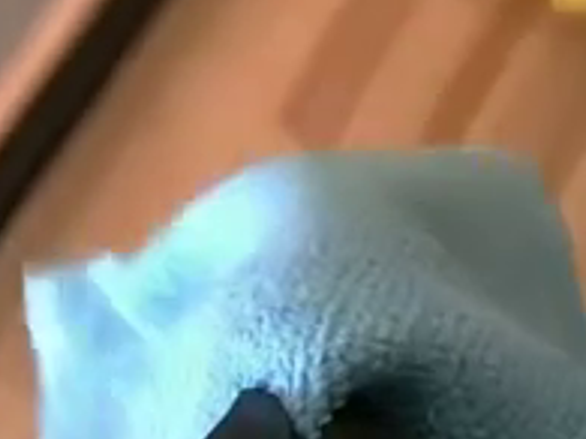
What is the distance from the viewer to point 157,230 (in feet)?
1.272

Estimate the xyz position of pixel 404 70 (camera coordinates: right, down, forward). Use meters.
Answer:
(0.045, -0.061, 0.410)

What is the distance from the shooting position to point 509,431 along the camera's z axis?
0.346 feet

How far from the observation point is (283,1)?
425 millimetres

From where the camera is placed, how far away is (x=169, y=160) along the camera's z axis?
39.9cm

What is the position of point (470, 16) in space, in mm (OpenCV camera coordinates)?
(73, -84, 418)

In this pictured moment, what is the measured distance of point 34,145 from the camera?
1.297ft

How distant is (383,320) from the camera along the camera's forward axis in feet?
0.338

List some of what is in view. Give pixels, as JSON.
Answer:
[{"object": "limp blue towel", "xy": [449, 338]}]

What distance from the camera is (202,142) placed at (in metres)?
0.402

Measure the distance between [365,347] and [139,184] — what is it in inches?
11.99

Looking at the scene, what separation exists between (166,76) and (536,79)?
152mm

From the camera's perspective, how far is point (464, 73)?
408mm

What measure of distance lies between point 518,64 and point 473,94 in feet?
0.075
